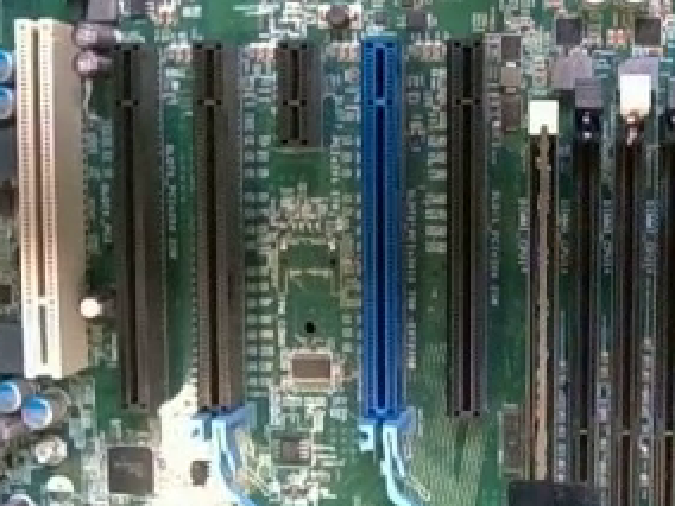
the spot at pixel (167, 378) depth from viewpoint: 9.5 in
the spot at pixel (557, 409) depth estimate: 8.7 in
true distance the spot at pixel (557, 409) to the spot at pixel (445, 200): 2.3 in
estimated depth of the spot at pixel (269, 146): 9.2 in
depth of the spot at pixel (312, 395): 9.3 in
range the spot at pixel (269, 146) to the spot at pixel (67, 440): 3.6 in
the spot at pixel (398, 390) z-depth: 8.8 in
